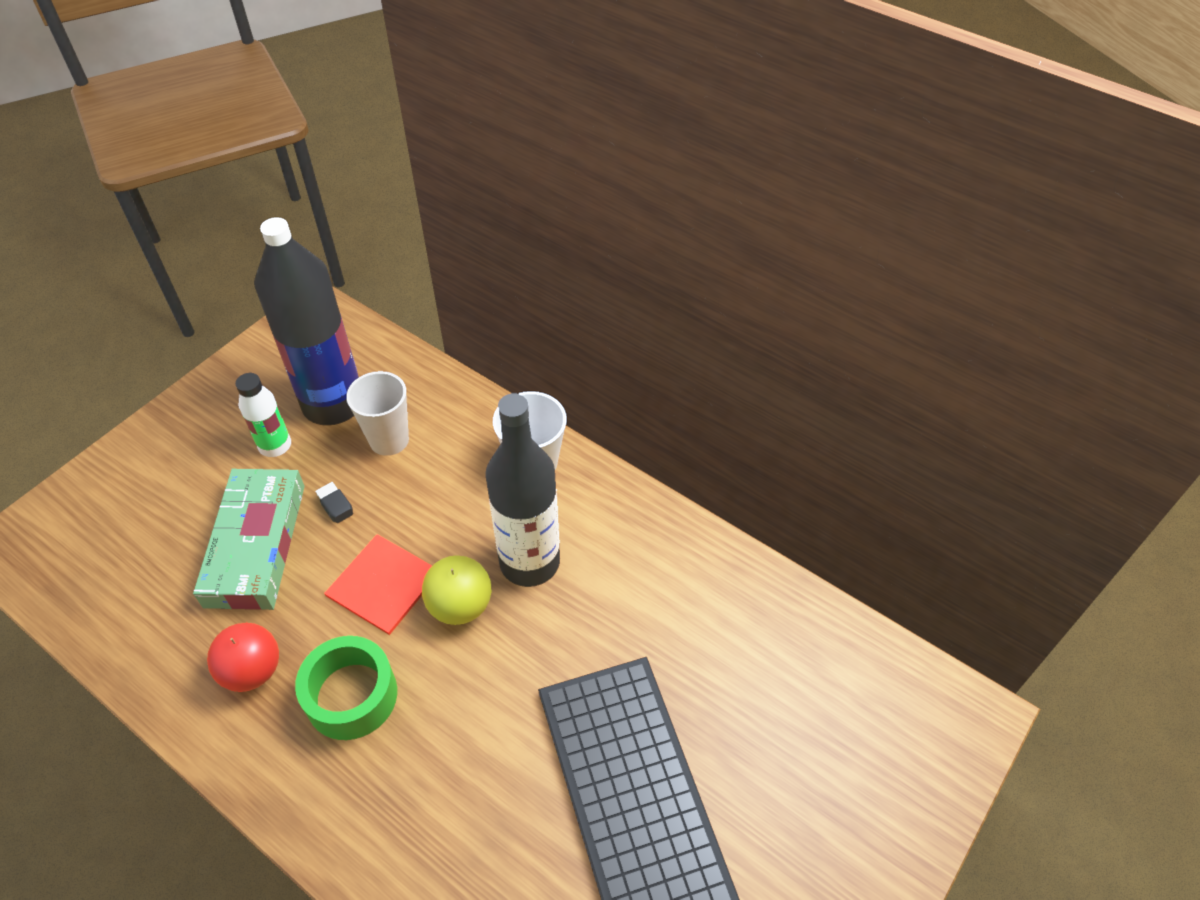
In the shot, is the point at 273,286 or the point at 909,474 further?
the point at 909,474

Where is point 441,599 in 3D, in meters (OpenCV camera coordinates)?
(-0.180, 0.170, 1.111)

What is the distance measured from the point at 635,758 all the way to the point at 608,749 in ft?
0.100

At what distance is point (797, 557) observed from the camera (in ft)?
5.401

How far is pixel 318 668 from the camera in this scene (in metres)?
1.093

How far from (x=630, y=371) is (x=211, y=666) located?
793 mm

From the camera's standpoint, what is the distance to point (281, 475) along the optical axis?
4.093ft

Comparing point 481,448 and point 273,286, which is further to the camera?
point 481,448

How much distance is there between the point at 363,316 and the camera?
1472 millimetres

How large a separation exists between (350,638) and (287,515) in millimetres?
206

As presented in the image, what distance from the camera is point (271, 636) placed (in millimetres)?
1103

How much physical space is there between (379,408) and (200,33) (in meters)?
2.358

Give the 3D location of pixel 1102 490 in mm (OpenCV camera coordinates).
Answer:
(591, 48, 1151)

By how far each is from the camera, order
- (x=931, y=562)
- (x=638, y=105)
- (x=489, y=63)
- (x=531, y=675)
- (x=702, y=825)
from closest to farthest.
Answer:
(x=702, y=825) → (x=531, y=675) → (x=638, y=105) → (x=489, y=63) → (x=931, y=562)

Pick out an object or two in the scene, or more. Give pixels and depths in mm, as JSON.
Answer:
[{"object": "bottle", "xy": [523, 499], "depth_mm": 1045}]

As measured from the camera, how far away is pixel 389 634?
1153 mm

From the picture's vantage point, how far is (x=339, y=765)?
3.480ft

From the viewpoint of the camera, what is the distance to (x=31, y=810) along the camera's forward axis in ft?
5.550
